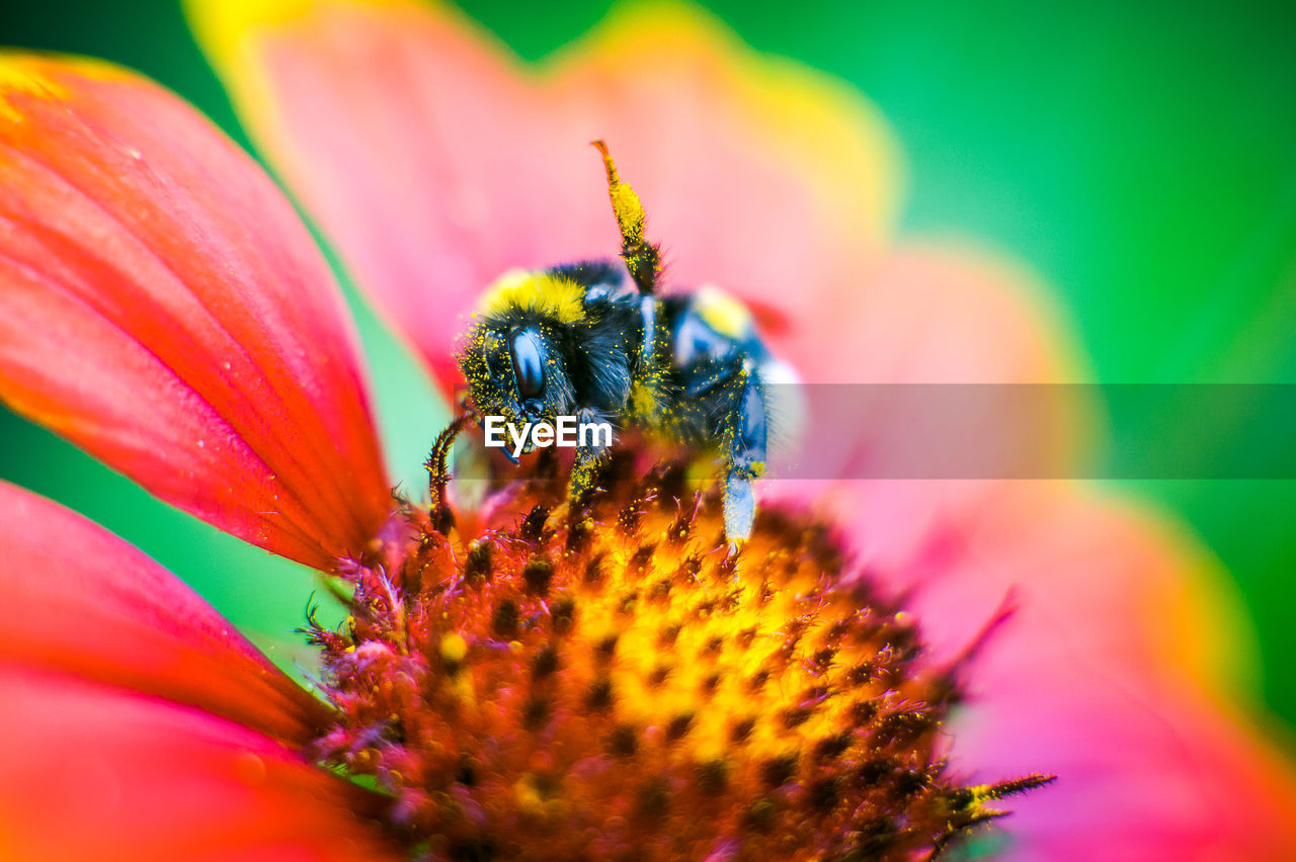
1. The flower center disc — how long is it, in centimeters? A rough figure will do. Format: JSON
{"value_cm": 3}
